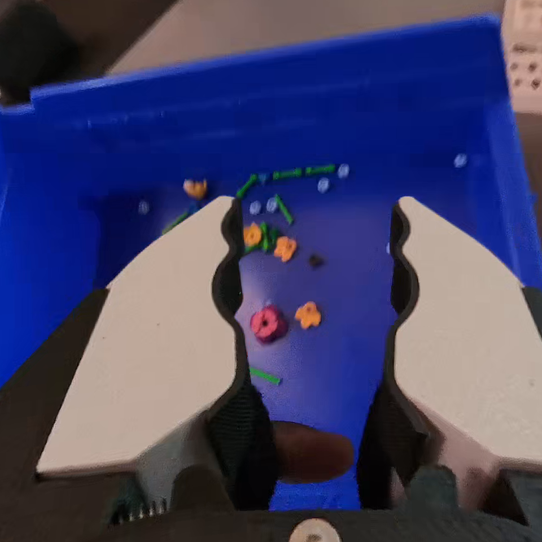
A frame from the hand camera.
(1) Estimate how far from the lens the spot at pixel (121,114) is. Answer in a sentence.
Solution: It's 26.4 cm away.
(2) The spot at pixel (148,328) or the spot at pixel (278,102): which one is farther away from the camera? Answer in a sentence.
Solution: The spot at pixel (278,102) is further away.
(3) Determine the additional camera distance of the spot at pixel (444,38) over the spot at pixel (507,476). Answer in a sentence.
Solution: My estimate is 13.7 cm.
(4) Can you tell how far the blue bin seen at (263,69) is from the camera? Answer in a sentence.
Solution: That's 22.4 cm.
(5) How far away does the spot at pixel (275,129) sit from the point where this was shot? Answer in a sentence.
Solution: I'd estimate 26.6 cm.
